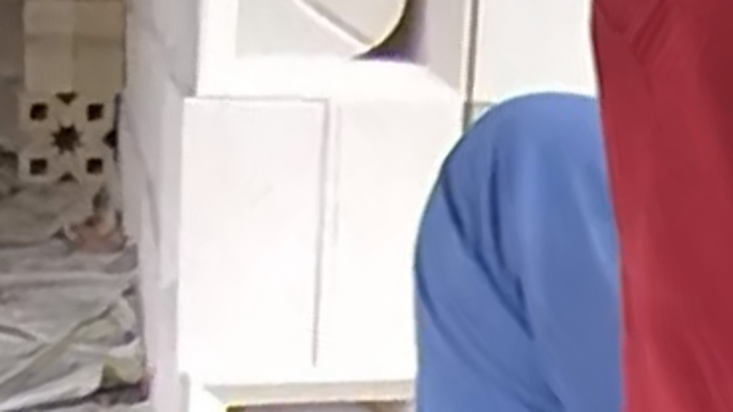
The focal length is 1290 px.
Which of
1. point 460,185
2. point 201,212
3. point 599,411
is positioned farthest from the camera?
point 201,212

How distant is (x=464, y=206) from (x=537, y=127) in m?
0.051

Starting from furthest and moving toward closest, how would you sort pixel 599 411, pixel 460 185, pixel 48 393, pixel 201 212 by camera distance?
pixel 48 393, pixel 201 212, pixel 460 185, pixel 599 411

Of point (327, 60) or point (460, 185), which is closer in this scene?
point (460, 185)

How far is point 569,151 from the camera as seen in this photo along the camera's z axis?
0.551 metres

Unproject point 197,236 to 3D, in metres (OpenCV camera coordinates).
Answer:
(-0.126, 0.023, 0.972)

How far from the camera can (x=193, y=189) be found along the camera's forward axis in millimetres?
979

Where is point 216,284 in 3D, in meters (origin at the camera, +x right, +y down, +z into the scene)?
(-0.111, 0.058, 0.973)

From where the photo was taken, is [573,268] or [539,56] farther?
[539,56]

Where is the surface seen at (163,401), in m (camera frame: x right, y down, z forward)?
(-0.223, 0.214, 1.445)

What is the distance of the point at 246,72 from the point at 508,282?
1.636 feet

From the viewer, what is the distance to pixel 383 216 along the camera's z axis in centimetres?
104.1

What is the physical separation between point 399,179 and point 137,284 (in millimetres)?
1098

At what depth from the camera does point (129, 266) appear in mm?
2191

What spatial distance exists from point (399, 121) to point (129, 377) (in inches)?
27.65

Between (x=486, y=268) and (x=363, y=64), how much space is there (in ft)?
1.582

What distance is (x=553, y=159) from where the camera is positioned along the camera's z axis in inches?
21.69

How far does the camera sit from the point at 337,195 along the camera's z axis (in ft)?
3.320

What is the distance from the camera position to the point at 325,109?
3.300 ft

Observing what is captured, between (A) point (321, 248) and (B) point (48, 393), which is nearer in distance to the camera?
(A) point (321, 248)

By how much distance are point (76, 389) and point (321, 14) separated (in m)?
0.665

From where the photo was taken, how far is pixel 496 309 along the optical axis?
0.548m

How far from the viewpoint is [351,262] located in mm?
1029
